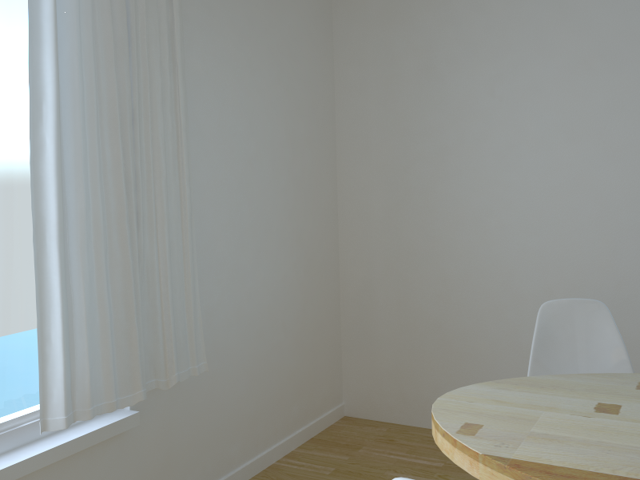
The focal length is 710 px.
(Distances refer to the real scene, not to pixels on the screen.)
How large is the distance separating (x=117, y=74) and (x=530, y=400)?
1762 mm

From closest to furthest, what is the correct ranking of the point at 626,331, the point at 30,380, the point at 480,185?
the point at 30,380 < the point at 626,331 < the point at 480,185

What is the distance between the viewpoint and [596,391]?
7.07 feet

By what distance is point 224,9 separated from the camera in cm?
316

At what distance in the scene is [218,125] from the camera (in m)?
3.15

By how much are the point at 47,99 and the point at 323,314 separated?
7.04ft

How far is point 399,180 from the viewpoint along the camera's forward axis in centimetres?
394

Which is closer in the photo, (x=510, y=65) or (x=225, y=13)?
(x=225, y=13)

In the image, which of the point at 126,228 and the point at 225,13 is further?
the point at 225,13

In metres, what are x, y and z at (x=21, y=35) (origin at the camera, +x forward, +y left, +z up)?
(2.36, 1.01, 0.69)

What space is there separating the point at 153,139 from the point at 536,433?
1715 millimetres

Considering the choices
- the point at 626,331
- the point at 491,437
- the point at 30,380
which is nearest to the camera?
the point at 491,437

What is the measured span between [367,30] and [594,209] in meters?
1.59

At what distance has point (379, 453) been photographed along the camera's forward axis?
3.67 metres

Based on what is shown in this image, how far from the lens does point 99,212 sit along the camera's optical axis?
243 centimetres

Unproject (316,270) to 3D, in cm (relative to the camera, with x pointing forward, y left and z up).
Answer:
(394, 2, -17)

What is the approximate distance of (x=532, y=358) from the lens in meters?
2.72

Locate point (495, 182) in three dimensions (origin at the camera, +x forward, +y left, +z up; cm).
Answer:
(368, -92, 30)

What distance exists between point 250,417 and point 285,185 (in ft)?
3.77

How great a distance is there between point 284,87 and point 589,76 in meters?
1.52

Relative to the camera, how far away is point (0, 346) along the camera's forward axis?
7.70ft

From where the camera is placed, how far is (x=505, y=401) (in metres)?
2.10

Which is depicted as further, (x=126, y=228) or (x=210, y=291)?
(x=210, y=291)
